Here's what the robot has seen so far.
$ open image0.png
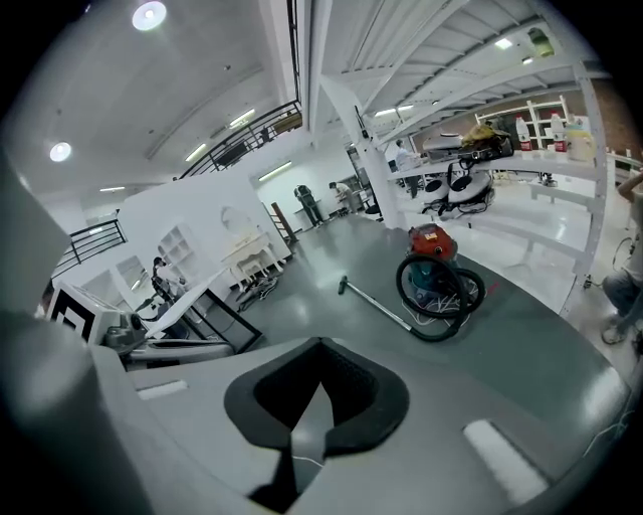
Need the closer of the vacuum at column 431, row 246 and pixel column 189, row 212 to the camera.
the vacuum at column 431, row 246
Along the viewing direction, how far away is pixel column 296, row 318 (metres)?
approx. 1.39 m
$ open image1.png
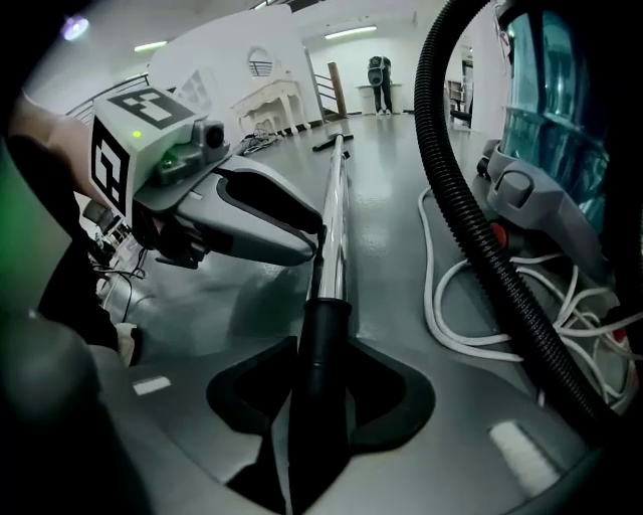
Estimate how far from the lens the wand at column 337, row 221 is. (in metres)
approx. 0.14 m
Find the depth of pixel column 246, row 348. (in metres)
approx. 0.14 m
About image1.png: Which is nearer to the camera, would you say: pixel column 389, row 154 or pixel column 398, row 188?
pixel column 398, row 188
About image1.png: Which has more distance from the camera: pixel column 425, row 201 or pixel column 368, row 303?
pixel column 425, row 201
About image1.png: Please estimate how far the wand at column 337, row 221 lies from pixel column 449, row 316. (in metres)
approx. 0.14 m
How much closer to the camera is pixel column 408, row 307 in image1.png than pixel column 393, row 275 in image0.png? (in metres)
1.17 m
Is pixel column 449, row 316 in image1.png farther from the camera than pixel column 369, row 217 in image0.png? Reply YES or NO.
NO
